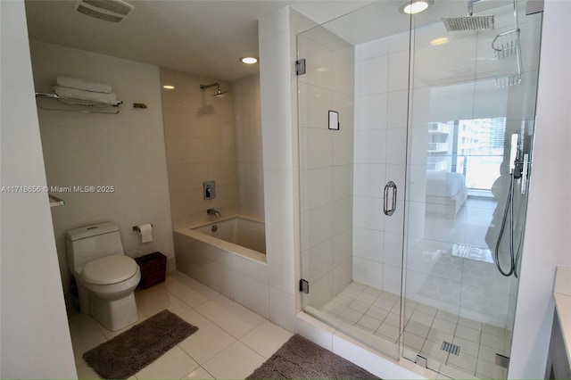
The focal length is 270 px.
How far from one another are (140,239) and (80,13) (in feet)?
6.41

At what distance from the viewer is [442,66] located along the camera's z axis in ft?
6.41

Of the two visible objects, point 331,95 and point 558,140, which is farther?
point 331,95

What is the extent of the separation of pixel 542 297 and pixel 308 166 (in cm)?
144

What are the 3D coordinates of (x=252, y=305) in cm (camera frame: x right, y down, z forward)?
(-29, 99, 226)

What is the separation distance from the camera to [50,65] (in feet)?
6.96

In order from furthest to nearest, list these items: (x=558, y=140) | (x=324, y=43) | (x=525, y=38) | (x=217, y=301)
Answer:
1. (x=217, y=301)
2. (x=324, y=43)
3. (x=525, y=38)
4. (x=558, y=140)

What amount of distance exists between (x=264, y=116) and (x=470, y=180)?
157cm

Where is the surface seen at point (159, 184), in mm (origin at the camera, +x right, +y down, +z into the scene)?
(-1354, -62, 2844)

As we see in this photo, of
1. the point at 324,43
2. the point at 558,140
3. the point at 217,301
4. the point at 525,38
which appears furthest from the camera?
the point at 217,301

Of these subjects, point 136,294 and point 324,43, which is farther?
point 136,294

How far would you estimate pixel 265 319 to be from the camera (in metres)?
2.17

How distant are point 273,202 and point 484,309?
1688 millimetres

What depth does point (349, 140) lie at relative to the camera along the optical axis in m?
2.42

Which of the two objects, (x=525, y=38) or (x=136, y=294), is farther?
(x=136, y=294)

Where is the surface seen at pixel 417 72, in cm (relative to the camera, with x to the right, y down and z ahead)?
(102, -91, 205)

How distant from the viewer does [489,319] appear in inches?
71.7

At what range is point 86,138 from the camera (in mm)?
2326

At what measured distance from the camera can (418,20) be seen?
1.88 m

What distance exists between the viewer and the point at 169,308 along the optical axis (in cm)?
234

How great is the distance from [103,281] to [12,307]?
105 centimetres

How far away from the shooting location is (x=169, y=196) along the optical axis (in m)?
2.93

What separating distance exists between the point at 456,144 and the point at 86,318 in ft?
10.7
